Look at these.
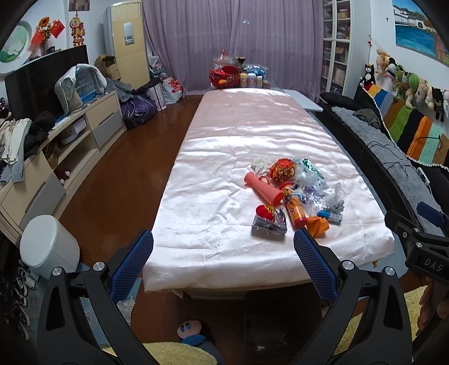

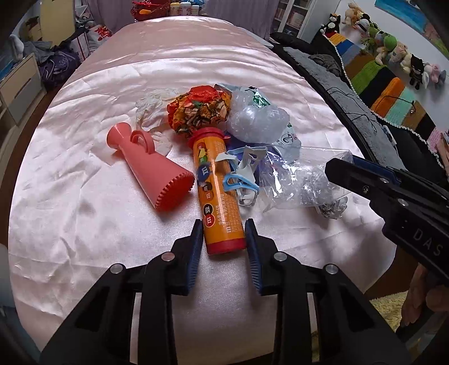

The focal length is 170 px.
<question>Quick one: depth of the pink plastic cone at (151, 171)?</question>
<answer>about 4.4 in</answer>
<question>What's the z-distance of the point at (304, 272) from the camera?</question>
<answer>about 2.5 in</answer>
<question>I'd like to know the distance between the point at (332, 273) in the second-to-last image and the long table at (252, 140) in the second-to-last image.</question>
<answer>about 19.0 in</answer>
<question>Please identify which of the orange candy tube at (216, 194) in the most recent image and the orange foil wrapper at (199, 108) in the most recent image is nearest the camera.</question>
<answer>the orange candy tube</answer>
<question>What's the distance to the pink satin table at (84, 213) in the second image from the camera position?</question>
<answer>about 4.4 in</answer>
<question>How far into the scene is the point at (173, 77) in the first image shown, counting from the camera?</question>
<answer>about 83.8 in</answer>
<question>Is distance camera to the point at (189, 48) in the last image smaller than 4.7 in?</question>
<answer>no</answer>
